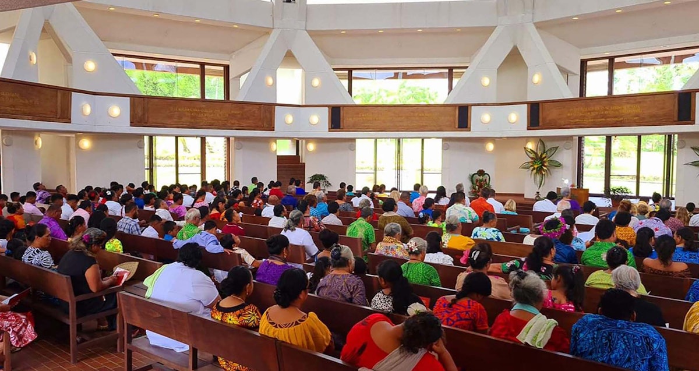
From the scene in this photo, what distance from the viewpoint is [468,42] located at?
58.5 feet

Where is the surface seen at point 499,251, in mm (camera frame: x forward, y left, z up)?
(6484, -1833, -804)

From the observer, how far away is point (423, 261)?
4984 millimetres

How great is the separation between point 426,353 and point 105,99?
13473mm

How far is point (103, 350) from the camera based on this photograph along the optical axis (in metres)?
5.00

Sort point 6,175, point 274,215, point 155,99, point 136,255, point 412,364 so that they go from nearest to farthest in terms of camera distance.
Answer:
point 412,364 → point 136,255 → point 274,215 → point 6,175 → point 155,99

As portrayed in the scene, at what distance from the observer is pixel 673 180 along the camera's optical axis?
15648 millimetres

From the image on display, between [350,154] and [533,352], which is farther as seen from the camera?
[350,154]

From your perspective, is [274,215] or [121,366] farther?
[274,215]

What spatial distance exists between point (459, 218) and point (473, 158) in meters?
9.08

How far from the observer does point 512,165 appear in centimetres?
1830

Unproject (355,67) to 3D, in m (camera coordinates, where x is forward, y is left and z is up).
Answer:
(19.44, -0.20, 4.31)

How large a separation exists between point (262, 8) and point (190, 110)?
13.5 feet

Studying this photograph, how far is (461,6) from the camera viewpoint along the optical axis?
16.4m

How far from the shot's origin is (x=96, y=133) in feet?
48.1

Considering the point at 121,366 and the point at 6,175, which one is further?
the point at 6,175

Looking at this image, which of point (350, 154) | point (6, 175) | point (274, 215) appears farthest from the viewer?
point (350, 154)

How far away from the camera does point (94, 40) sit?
14211 millimetres

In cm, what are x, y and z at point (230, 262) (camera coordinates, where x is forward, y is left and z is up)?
(575, 129, -83)

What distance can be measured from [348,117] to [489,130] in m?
4.34

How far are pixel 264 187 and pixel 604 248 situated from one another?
1220 centimetres

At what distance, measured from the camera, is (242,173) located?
17.0 m

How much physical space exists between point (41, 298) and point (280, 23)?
43.5 ft
